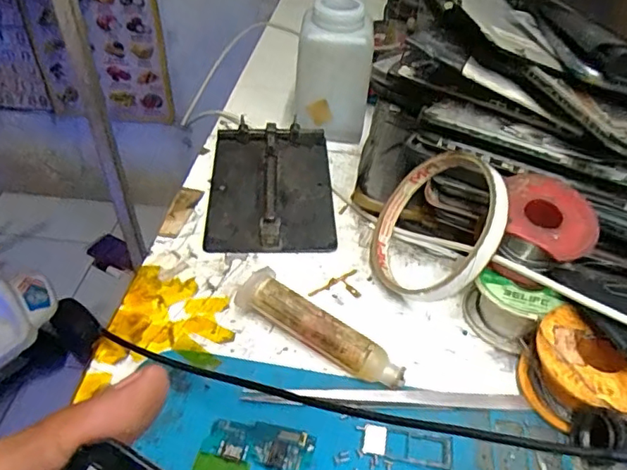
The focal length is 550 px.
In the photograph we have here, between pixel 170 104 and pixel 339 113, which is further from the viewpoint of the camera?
pixel 170 104

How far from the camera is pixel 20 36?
1463 millimetres

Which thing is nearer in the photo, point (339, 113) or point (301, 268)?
point (301, 268)

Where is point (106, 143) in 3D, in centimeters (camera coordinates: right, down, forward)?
(-43.4, -19.1, 114.0)

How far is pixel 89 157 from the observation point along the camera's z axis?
68.32 inches

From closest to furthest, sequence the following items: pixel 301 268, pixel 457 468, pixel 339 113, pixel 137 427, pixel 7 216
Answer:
1. pixel 137 427
2. pixel 457 468
3. pixel 301 268
4. pixel 339 113
5. pixel 7 216

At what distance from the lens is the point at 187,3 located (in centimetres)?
135.7

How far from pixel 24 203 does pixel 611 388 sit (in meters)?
1.911

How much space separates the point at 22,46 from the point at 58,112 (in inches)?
7.98

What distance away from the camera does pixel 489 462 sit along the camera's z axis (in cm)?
23.6

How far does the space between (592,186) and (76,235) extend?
168.0 cm

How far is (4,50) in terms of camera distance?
4.902ft

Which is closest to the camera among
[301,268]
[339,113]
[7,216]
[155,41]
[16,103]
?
[301,268]

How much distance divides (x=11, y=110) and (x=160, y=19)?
62.0 cm

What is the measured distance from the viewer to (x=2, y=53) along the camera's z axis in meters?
1.500

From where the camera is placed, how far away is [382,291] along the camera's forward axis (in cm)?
30.5

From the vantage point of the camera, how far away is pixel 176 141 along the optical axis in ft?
5.554

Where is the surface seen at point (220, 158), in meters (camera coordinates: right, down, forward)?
(-0.066, -0.054, 0.387)

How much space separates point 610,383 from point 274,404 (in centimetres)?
14.3

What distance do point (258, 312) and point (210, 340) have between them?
28 millimetres

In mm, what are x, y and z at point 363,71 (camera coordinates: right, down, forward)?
(36, -116, 387)

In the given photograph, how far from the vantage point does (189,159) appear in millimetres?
1680

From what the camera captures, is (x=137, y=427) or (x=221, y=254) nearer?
(x=137, y=427)
